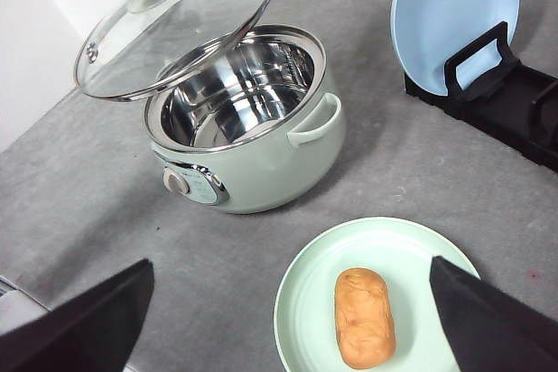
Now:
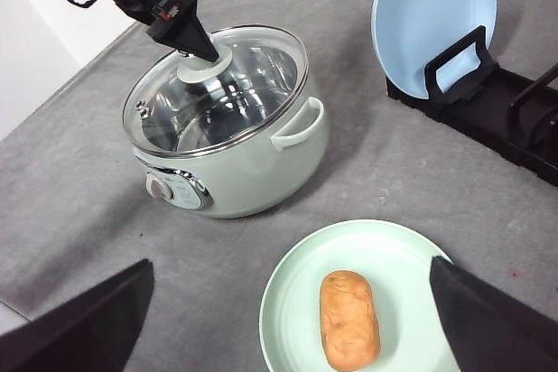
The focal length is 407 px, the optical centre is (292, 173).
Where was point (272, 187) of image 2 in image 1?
[288, 183]
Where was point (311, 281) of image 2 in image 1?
[326, 278]
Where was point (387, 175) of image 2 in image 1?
[404, 173]
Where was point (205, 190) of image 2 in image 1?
[221, 185]
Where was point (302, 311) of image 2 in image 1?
[316, 307]
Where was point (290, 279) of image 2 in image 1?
[305, 275]
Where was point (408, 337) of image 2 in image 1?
[424, 336]
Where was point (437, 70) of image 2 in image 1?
[457, 67]
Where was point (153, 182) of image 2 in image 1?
[171, 177]
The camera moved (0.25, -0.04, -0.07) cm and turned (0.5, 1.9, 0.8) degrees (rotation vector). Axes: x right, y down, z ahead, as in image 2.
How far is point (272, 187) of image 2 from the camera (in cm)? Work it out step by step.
Match in image 1: (288, 183)
Lens distortion: small
Without the rotation = (288, 183) rotated by (-0.5, -1.9, -0.8) degrees = (275, 187)
Shift in x = 275 - 272 = 3 px, too small to triangulate
Estimated depth ≈ 47.7 cm
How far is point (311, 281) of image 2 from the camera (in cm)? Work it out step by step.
Match in image 1: (326, 278)
Lens distortion: small
Without the rotation = (326, 278) rotated by (-0.5, -1.9, -0.8) degrees = (314, 281)
Shift in x = 314 - 311 = 3 px, too small to triangulate
Estimated depth ≈ 43.9 cm
